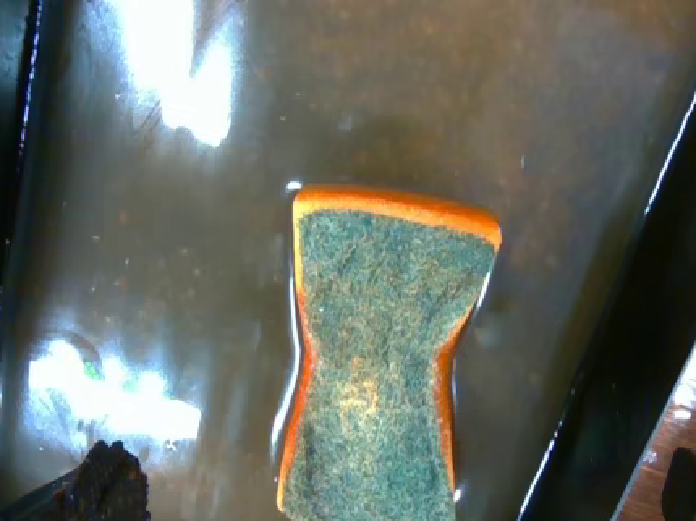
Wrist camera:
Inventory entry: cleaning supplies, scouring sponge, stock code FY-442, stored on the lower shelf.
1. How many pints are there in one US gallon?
Eight pints.
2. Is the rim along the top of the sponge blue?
No, it is orange.
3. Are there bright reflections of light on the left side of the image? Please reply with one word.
Yes
4. Forward distance along the gripper's pointing direction, fingertips to the green-and-orange sponge at <377, 381> (cm)?
4.3
5. Find the left/right offset of the green-and-orange sponge at <377, 381> relative to the tips of the gripper. Use cm. Positive means left.
0.7
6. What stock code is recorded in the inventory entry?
The recorded stock code is FY-442.
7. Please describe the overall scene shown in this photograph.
A sponge with a worn green scouring face and orange edges rests on a wet, brownish, shiny surface. Bright light reflects from the surface on the left, and dark edges border it on both sides. A dark, rough-textured tip is visible in the lower left corner, and a reddish-brown surface appears at the lower right.
